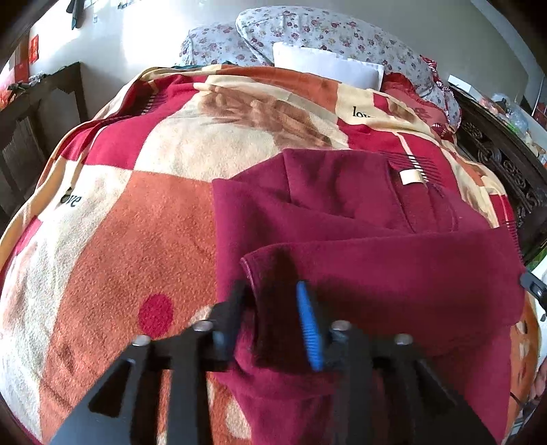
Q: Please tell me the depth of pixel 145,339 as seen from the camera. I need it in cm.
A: 6.6 centimetres.
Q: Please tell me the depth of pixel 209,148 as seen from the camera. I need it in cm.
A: 18.4 centimetres.
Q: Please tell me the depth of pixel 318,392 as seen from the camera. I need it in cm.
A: 9.5 centimetres.
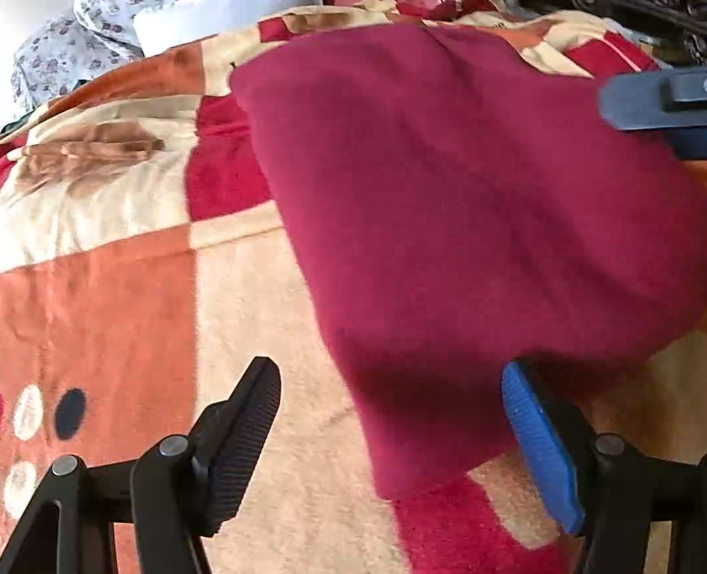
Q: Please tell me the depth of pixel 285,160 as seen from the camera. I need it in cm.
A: 17.2 centimetres.
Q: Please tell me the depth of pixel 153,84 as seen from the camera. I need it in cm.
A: 43.5 centimetres.
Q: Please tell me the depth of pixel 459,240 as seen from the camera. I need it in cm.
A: 14.0 centimetres.
